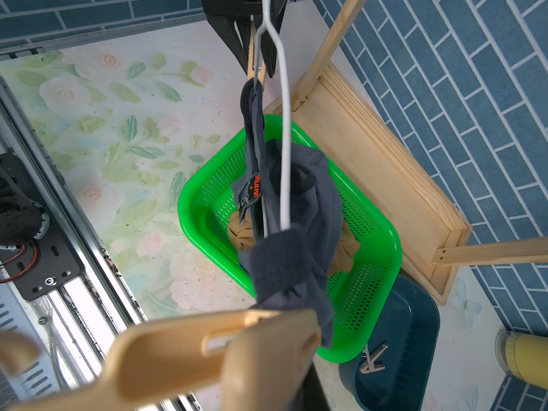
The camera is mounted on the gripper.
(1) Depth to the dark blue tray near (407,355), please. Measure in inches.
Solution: The depth is 19.3 inches.
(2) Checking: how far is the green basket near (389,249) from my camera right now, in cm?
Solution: About 45.7 centimetres.
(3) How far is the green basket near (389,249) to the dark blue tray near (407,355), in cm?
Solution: My estimate is 23.4 centimetres.
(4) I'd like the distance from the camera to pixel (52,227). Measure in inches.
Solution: Maybe 14.0 inches.
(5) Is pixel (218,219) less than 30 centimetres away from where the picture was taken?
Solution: No
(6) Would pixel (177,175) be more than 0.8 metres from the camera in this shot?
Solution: No
